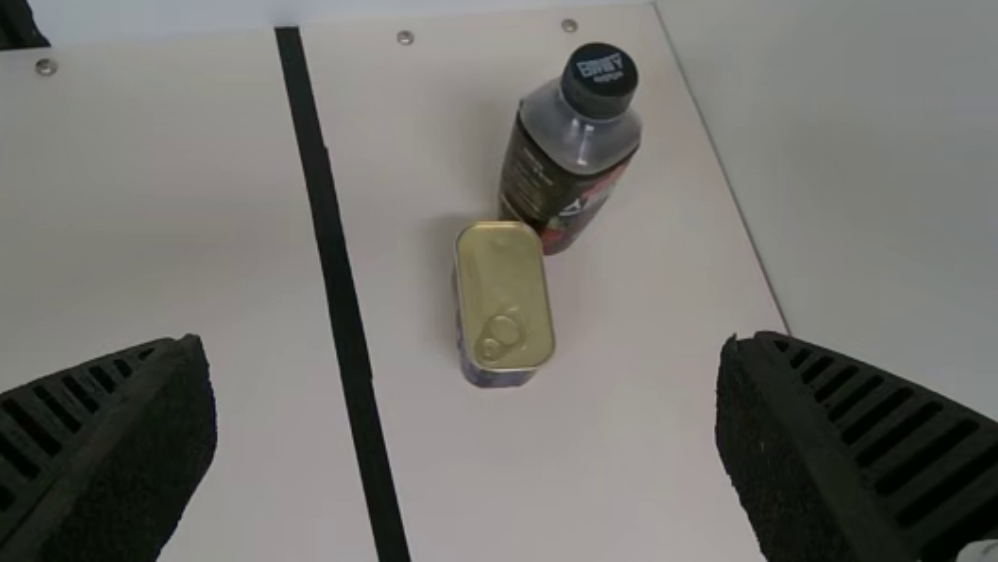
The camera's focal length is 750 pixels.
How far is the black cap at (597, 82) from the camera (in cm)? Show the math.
Real size: about 4.1 cm
Edge pixels: (582, 114), (615, 48)
Size in the image = sqrt((615 - 582)^2 + (114 - 48)^2) = 74 px
Depth = focal length * real size / size in the image = 750 * 4.1 / 74 = 41.6 cm
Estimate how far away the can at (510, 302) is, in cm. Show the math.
Real size: about 5.7 cm
Edge pixels: (457, 307), (547, 300)
Size in the image = sqrt((547 - 457)^2 + (307 - 300)^2) = 90 px
Depth = focal length * real size / size in the image = 750 * 5.7 / 90 = 47.5 cm
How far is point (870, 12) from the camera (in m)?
0.433
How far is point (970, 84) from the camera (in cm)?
38.0
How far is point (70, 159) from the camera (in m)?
0.497
